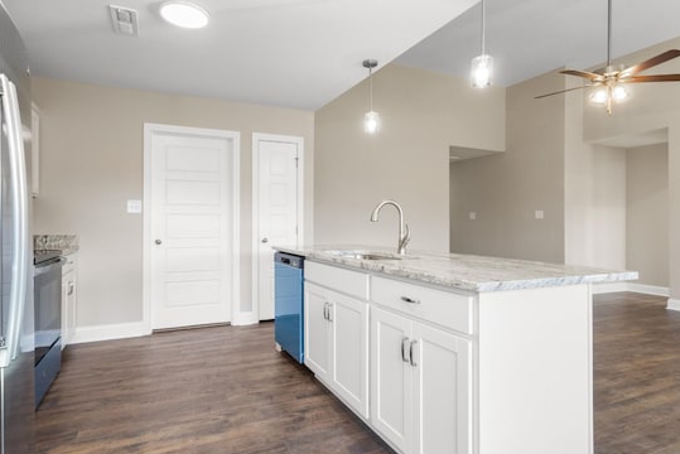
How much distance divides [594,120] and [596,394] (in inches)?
179

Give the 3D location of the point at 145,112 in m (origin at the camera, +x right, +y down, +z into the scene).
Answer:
(-1.93, -1.13, 3.68)

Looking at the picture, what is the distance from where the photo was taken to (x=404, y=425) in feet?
5.53

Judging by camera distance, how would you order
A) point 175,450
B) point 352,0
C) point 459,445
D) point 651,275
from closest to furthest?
point 459,445 < point 175,450 < point 352,0 < point 651,275

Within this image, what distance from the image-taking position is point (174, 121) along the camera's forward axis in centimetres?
381

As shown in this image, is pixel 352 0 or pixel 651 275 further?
pixel 651 275

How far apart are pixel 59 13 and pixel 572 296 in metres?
3.14

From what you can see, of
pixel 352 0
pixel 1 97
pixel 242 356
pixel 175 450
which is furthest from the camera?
pixel 242 356

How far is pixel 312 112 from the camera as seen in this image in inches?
176

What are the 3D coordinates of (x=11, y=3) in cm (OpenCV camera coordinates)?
(-190, -130, 211)

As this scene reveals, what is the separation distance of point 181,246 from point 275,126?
1658mm

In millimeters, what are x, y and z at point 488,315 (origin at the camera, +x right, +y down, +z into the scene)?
(506, 302, 1353)

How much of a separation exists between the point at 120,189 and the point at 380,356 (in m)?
3.04

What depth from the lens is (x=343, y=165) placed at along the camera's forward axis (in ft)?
16.0

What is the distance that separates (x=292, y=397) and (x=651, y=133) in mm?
5750

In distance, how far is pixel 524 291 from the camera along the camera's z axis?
1.43 metres

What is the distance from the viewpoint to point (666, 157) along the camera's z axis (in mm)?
5884

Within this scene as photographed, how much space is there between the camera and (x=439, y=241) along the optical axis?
563cm

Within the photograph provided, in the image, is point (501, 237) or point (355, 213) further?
point (501, 237)

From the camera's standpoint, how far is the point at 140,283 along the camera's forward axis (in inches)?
145

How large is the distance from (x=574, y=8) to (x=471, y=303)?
13.4 feet

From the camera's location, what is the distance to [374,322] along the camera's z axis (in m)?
1.92

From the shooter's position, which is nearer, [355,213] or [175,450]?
[175,450]
